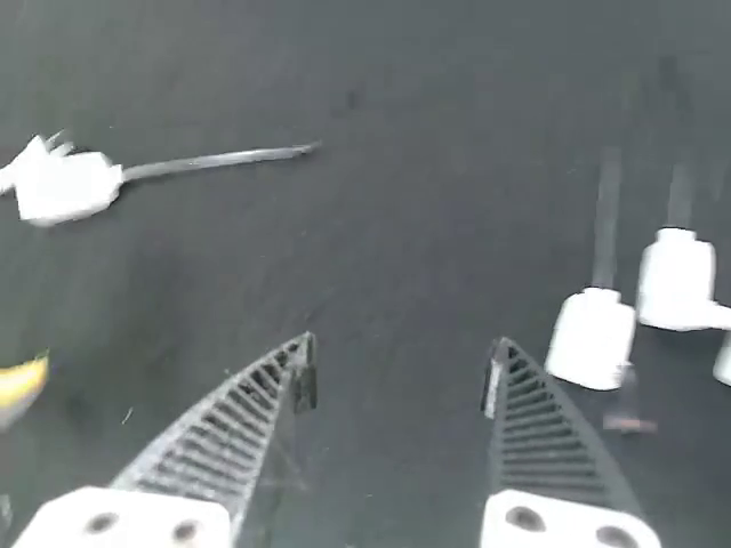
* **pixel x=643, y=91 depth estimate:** 32 centimetres
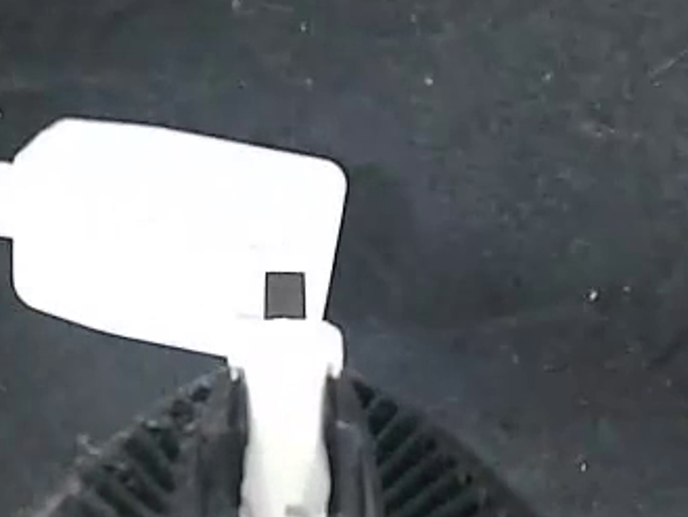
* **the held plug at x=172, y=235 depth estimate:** 14 centimetres
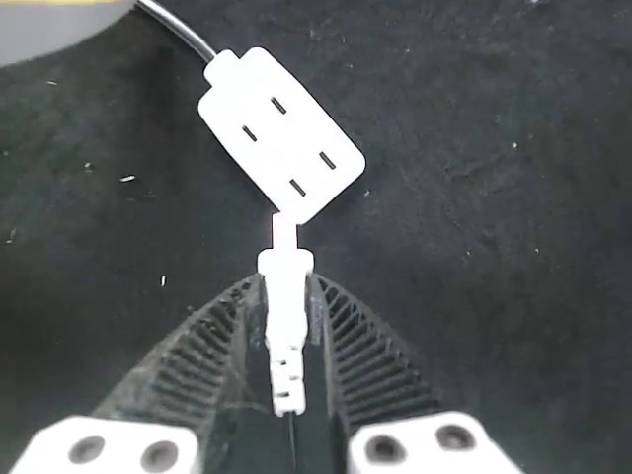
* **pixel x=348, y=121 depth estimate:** 15 centimetres
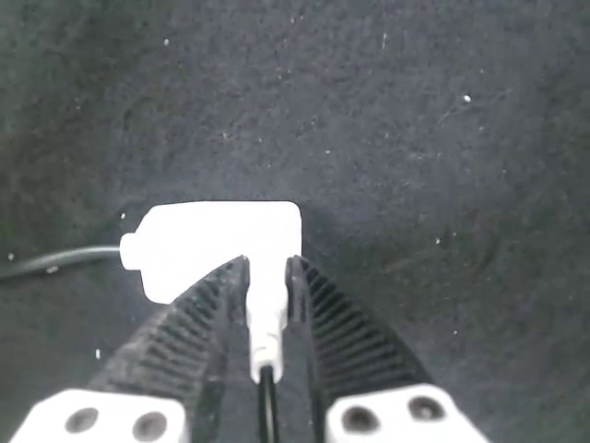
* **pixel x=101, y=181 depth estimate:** 11 centimetres
